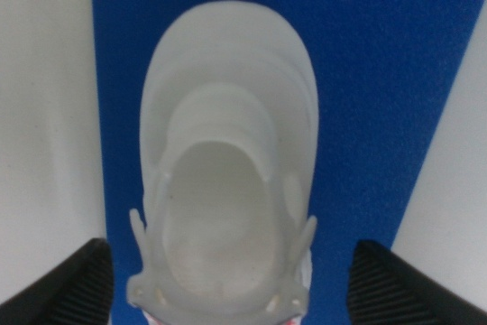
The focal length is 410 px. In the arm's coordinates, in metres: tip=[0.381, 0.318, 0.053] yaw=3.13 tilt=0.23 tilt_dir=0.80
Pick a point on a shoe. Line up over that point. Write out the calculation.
Shoe: at (229, 162)
Going straight down, the gripper lands at: (240, 206)
Offset right in the image ≈ -0.004 m
Offset up in the image ≈ 0.018 m
Image right, in the arm's axes = (cos(yaw), sin(yaw)) = (cos(3.13), sin(3.13)) = (-1.000, 0.012)
Image up, in the arm's axes = (-sin(yaw), cos(yaw)) = (-0.012, -1.000)
Move = offset right × image right + offset up × image up = -0.004 × (-1.000, 0.012) + 0.018 × (-0.012, -1.000) = (0.004, -0.018) m
Goal = tip + move = (0.381, 0.318) + (0.004, -0.018) = (0.385, 0.300) m
Length of the move = √(0.004² + (-0.018)²) = 0.018 m
Already lined up (within 0.02 m)? 0.018 < 0.02, so yes
